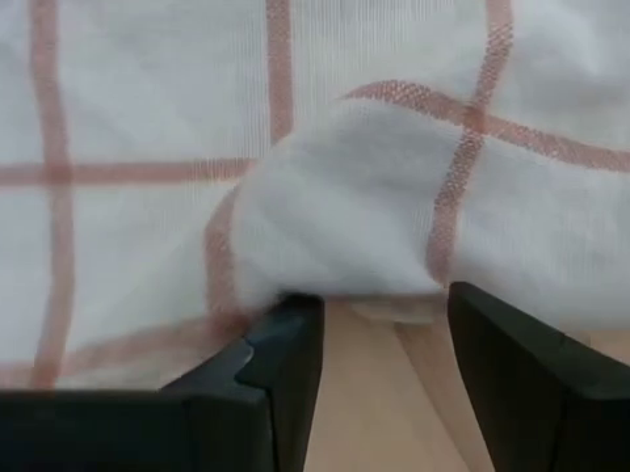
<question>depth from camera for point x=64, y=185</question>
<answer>Depth: 11.6 cm.</answer>
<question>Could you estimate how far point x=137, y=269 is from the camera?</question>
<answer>Its depth is about 11.2 cm.</answer>
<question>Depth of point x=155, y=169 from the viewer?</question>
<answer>It's roughly 11.5 cm from the lens.</answer>
